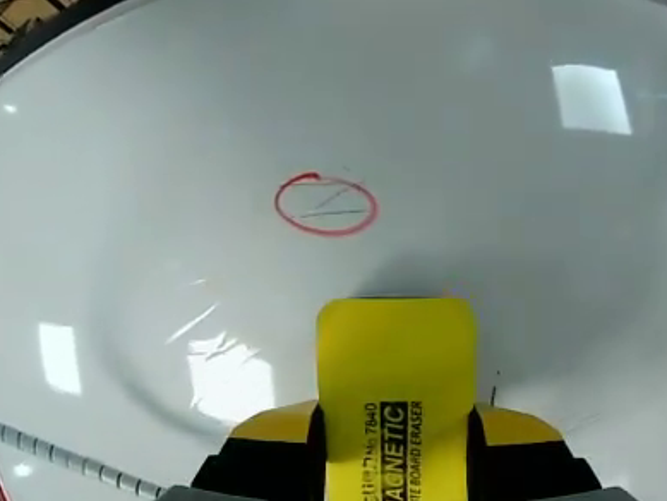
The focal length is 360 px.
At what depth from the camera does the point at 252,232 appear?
149 millimetres

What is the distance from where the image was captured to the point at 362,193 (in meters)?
0.142

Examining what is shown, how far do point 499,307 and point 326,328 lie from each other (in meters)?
0.074

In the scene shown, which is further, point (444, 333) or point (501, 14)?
point (501, 14)

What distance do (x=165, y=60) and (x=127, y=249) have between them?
0.103 meters

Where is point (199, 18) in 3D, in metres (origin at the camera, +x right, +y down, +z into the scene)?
(-0.083, -0.130, 0.166)

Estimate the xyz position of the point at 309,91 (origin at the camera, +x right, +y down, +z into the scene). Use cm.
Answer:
(-1.3, -7.0, 15.0)

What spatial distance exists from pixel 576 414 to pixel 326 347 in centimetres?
11.7

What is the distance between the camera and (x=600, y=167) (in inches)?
4.91

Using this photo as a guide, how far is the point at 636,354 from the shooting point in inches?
4.56

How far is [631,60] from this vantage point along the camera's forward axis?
0.403ft

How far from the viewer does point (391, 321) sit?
9.6 cm

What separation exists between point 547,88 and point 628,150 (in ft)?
0.162

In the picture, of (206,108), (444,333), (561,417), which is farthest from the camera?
(206,108)

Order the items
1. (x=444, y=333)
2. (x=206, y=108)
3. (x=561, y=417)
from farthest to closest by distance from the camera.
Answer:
1. (x=206, y=108)
2. (x=561, y=417)
3. (x=444, y=333)

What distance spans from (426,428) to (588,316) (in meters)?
0.090

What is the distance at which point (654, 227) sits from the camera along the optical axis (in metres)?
0.118

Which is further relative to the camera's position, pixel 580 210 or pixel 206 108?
pixel 206 108

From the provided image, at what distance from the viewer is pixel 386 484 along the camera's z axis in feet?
0.290

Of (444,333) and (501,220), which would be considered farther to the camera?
(501,220)

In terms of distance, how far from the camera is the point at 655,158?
0.390 ft

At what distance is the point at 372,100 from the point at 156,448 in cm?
20.0

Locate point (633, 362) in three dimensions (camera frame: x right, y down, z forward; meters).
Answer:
(0.133, 0.052, 0.116)
